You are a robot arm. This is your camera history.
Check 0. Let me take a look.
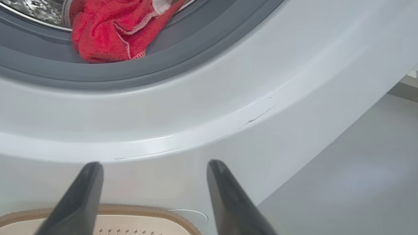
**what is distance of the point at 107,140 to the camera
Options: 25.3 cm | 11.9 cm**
25.3 cm

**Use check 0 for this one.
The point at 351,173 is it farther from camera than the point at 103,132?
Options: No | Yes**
Yes

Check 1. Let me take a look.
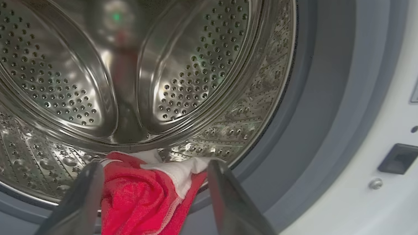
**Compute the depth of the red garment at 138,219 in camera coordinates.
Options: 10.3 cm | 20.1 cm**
20.1 cm

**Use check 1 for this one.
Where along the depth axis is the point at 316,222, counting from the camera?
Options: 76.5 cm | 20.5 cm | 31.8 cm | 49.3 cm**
20.5 cm

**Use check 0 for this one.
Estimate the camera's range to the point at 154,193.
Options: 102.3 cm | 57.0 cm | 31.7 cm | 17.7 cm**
31.7 cm

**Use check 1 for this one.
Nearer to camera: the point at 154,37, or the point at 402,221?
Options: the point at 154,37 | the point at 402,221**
the point at 402,221

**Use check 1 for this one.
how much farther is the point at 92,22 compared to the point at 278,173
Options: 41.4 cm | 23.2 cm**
23.2 cm

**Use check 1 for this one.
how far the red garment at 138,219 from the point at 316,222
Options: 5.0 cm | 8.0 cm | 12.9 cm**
12.9 cm

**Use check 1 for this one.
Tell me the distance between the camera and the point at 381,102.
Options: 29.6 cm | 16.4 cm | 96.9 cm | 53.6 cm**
16.4 cm

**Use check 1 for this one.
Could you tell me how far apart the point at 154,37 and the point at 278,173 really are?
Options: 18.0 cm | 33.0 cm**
33.0 cm

